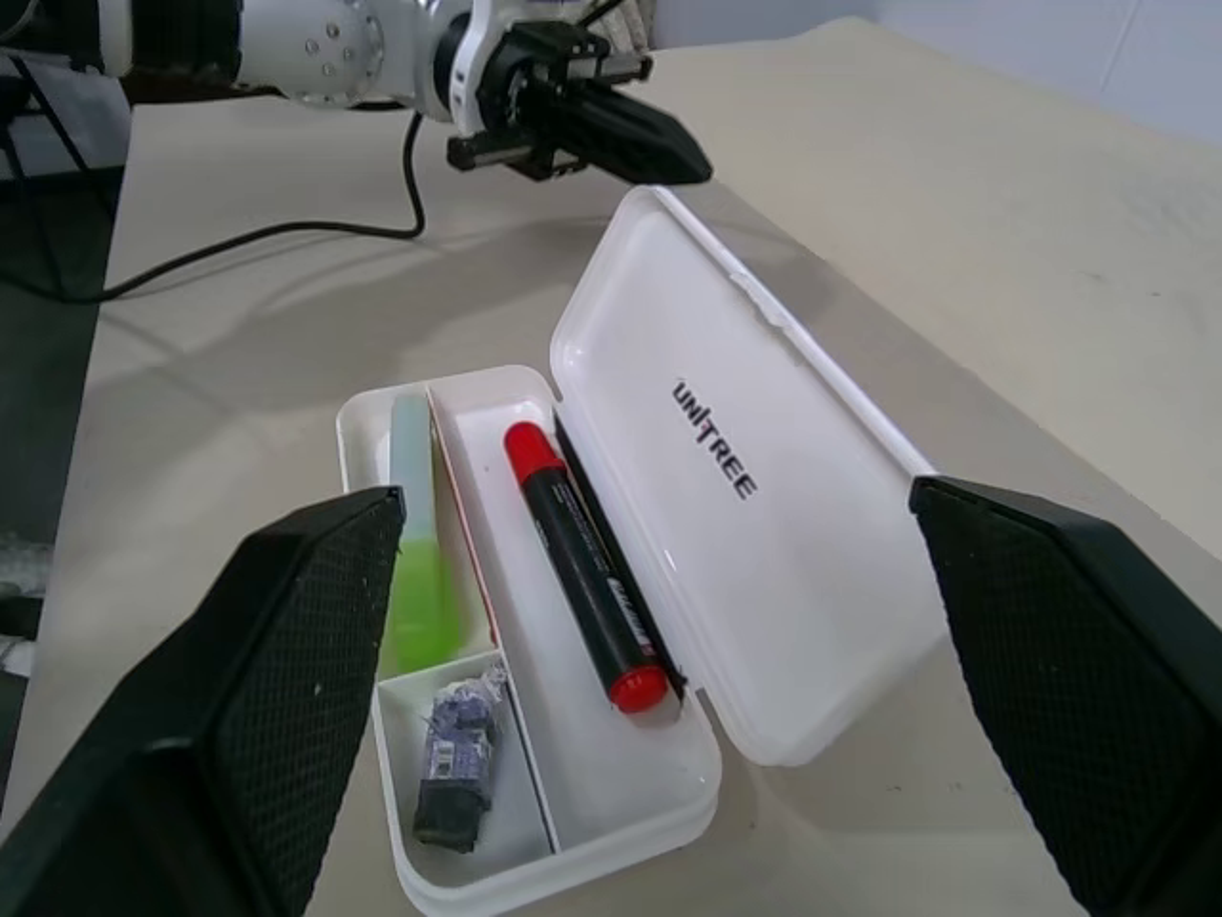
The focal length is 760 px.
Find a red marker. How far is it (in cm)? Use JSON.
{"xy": [621, 650], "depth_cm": 22.1}
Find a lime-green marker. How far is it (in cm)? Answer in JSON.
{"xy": [426, 621], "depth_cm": 22.8}
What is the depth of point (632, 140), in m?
0.314
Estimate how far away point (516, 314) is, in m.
0.375
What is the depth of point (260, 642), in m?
0.063
